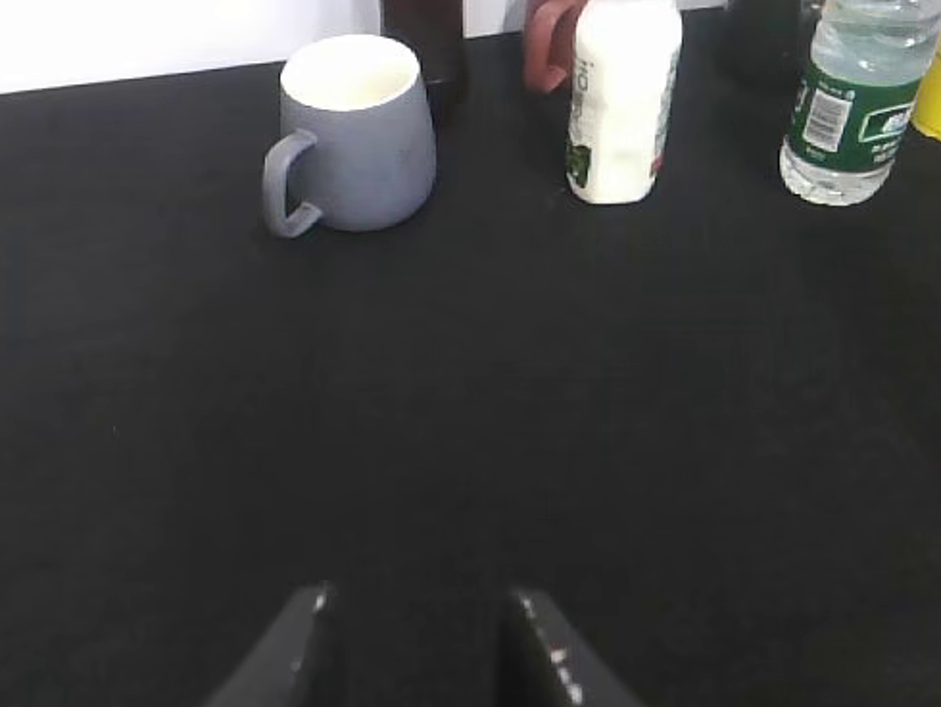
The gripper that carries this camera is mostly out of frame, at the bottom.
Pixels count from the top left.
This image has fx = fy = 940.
Q: Looking at the gripper, is the gray cup off to its left or its right?
A: left
Q: How far forward, along the gripper's axis, is the gray cup from the tips of the jaws, in m?
A: around 0.413 meters
Q: Would you say the end effector should go up or down, in its camera view, to point directly at the gray cup?
A: up
